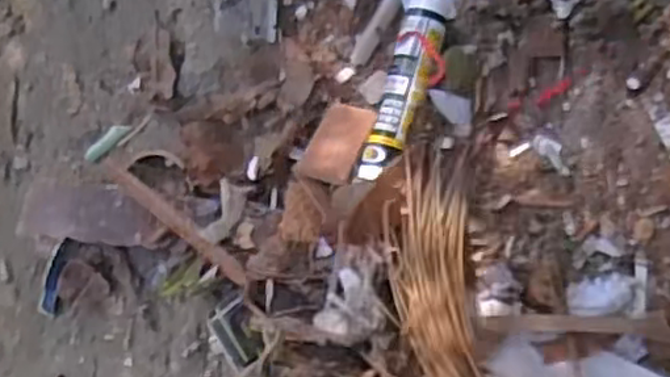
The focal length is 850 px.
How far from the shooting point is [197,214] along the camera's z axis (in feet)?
3.068

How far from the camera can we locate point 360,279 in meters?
0.866

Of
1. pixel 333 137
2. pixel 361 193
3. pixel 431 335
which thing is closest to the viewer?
pixel 431 335

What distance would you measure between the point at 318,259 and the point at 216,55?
26.0 cm

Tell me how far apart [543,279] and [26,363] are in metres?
0.597

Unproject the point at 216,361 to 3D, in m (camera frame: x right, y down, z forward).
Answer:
(-0.134, 0.196, 0.987)

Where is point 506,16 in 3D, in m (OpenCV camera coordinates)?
(0.195, -0.195, 0.946)

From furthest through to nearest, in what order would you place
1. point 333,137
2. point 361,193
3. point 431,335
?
point 333,137
point 361,193
point 431,335

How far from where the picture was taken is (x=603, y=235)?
0.926m

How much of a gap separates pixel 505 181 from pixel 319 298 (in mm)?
243

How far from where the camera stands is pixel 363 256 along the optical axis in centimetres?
85.6

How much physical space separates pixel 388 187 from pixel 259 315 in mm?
183

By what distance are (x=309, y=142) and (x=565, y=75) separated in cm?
30.1

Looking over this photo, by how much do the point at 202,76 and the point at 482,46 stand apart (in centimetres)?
31.9

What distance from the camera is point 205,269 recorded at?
0.913 meters

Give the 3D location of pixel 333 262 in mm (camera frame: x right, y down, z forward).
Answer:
(-2, 76, 893)

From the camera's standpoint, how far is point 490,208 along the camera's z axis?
0.933 meters

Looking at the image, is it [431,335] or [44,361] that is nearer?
[431,335]

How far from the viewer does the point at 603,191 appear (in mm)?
939

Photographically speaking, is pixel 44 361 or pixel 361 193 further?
pixel 44 361

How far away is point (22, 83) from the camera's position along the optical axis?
1.002 metres

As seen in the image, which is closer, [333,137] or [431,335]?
[431,335]

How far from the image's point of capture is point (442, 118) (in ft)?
3.008
